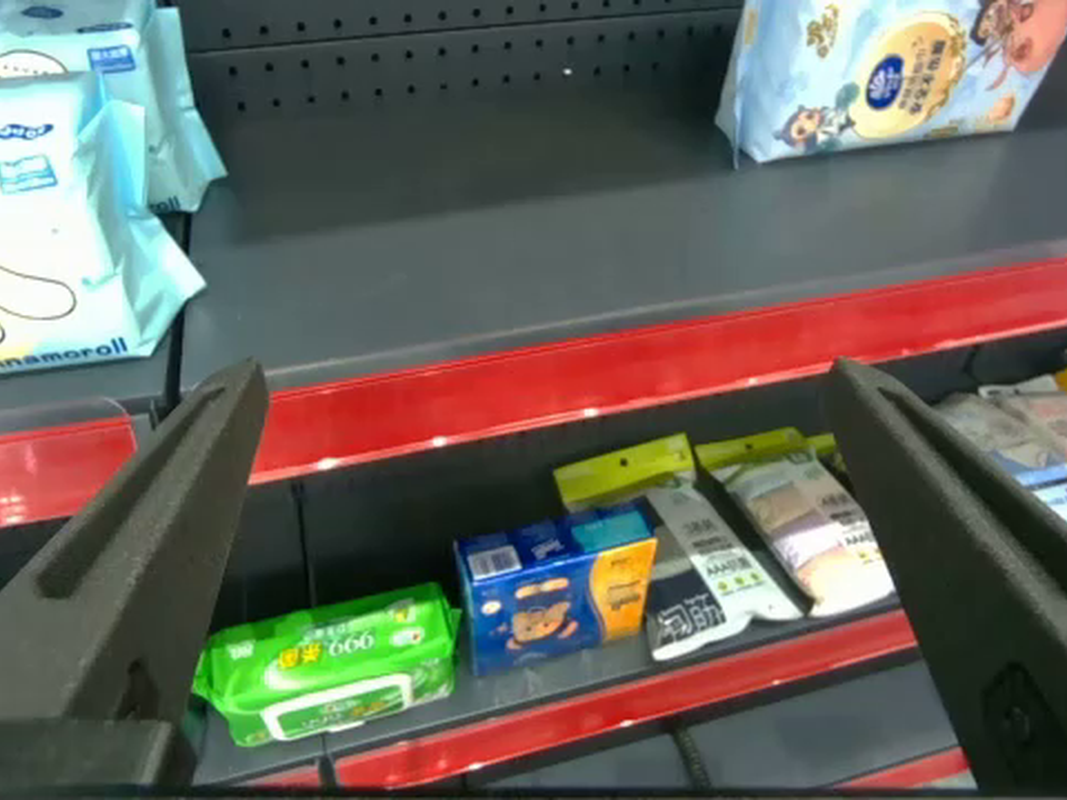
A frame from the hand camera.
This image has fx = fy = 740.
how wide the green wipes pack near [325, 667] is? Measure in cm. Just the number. 9.6
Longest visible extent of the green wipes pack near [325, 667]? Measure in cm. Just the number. 19.1
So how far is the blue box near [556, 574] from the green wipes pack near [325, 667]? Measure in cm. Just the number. 19.2
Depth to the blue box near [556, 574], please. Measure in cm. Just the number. 57.9
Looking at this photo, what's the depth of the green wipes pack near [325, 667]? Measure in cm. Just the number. 56.3
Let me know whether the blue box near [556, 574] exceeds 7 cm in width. yes
